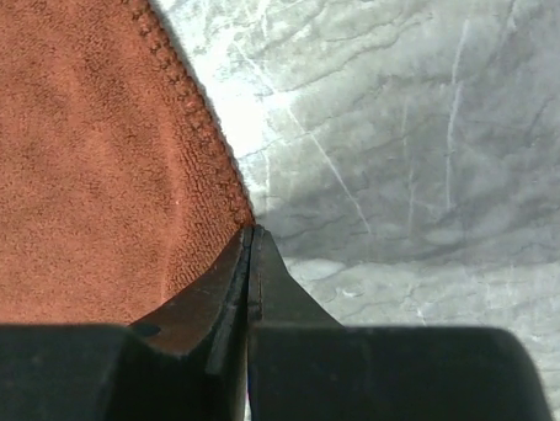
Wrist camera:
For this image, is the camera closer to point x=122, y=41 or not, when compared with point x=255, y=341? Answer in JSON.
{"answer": false}

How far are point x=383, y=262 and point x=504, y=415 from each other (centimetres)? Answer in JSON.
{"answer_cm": 12}

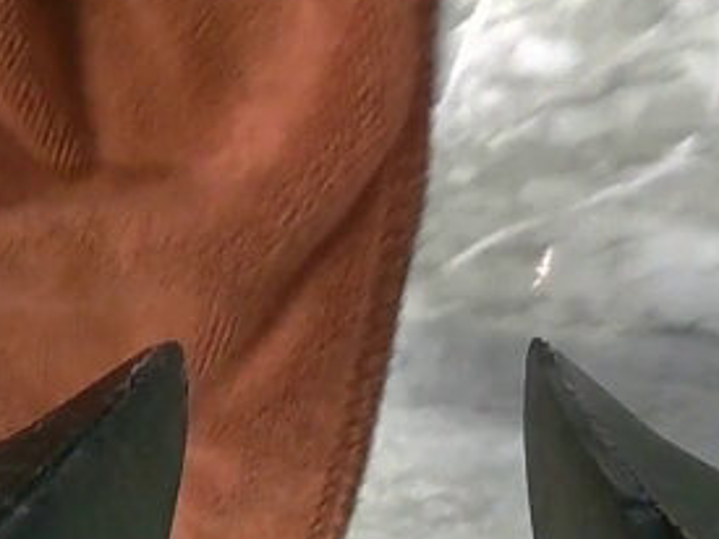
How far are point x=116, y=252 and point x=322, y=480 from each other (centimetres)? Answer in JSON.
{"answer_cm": 6}

